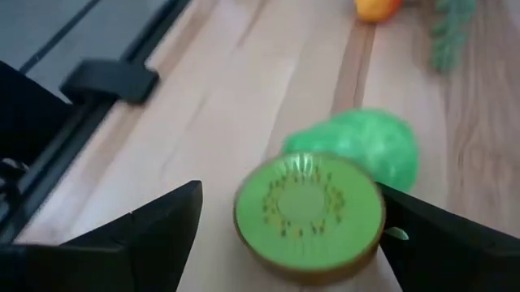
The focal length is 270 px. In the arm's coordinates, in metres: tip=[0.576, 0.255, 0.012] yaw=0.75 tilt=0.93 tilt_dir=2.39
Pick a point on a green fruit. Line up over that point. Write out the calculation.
Green fruit: pixel (357, 139)
Where the gripper would land: (286, 191)
Gap right in the picture ≈ 0.030 m
Gap up in the picture ≈ 0.019 m
Picture right, in the arm's axes = (cos(yaw), sin(yaw)) = (cos(0.75), sin(0.75)) = (0.732, 0.682)
Picture up, in the arm's axes = (-sin(yaw), cos(yaw)) = (-0.682, 0.732)
Move = gap right × picture right + gap up × picture up = 0.030 × (0.732, 0.682) + 0.019 × (-0.682, 0.732) = (0.009, 0.034) m
New position = tip + move = (0.576, 0.255) + (0.009, 0.034) = (0.585, 0.289) m
Distance to move = √(0.009² + 0.034²) = 0.035 m
Lined up already (within 0.02 m)? 0.035 ≥ 0.02, so no
